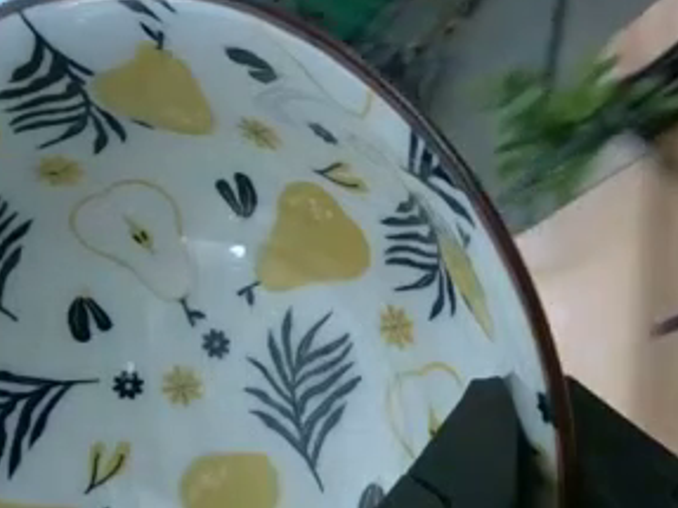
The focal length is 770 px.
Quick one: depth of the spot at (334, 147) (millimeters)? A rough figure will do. 124
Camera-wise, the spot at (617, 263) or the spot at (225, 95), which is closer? spot at (225, 95)
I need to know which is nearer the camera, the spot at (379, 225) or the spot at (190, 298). spot at (379, 225)
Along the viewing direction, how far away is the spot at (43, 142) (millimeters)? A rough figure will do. 146
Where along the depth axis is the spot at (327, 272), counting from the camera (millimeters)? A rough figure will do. 140
